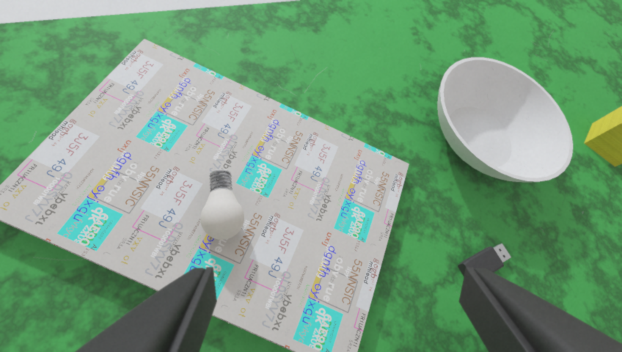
Query: Robot self-check: advance 26 centimeters in gripper direction; still short of the book?
Result: no
Query: Going 13 centimeters along the direction the fingers point: short of the bulb still?
Result: no
Query: Lateral offset, tool tip to the bowl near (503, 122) (cm)? Use signs: + is left.
Result: -18.1
